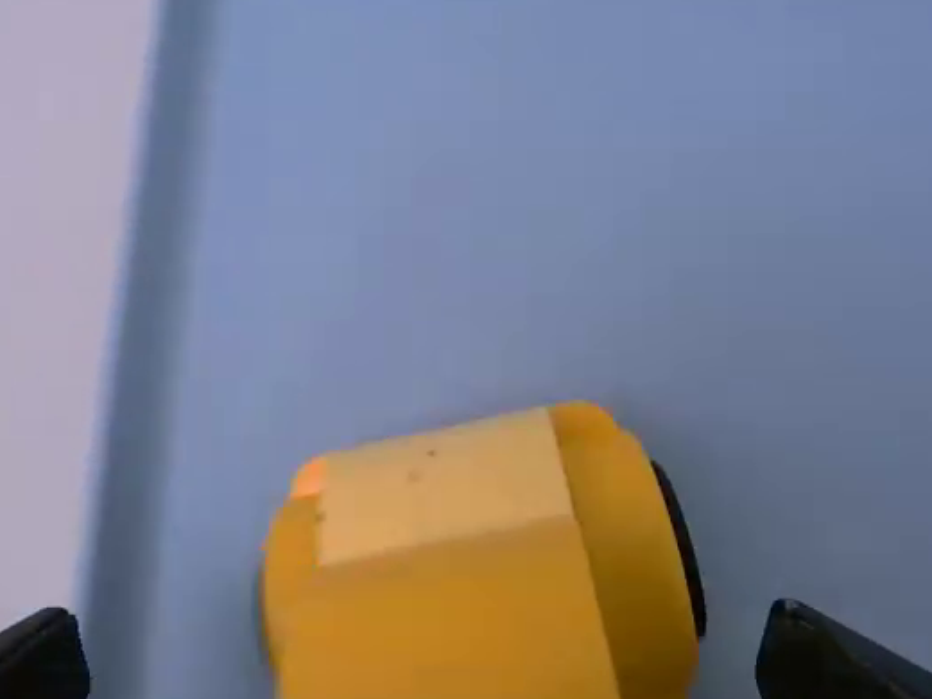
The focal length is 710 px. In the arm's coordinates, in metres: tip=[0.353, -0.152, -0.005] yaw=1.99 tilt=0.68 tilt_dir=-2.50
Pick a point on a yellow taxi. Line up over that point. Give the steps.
Yellow taxi: at (448, 649)
Where the gripper would land: (419, 644)
Error right in the image: about 0.008 m
Error up in the image: about 0.002 m
Image right, in the arm's axes = (cos(yaw), sin(yaw)) = (cos(1.99), sin(1.99)) = (-0.407, 0.913)
Image up, in the arm's axes = (-sin(yaw), cos(yaw)) = (-0.913, -0.407)
Move = error right * image right + error up * image up = 0.008 * (-0.407, 0.913) + 0.002 * (-0.913, -0.407) = (-0.005, 0.006) m
Goal = tip + move = (0.353, -0.152) + (-0.005, 0.006) = (0.348, -0.146) m
Length of the move = sqrt((-0.005)^2 + 0.006^2) = 0.008 m
Lined up already (within 0.02 m)? 0.008 < 0.02, so yes
